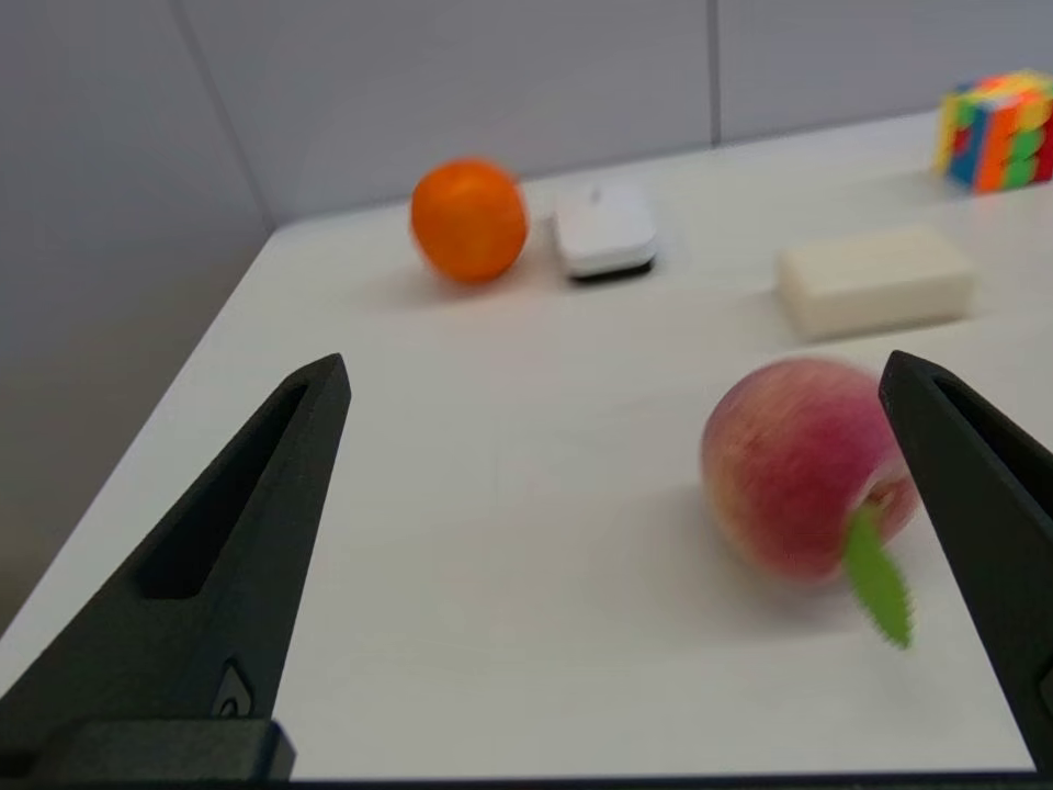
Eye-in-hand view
0.2 metres of clearance, enough for the orange?
yes

Camera-wise, the green leaf or the orange, which is closer?
The green leaf is nearer the lens.

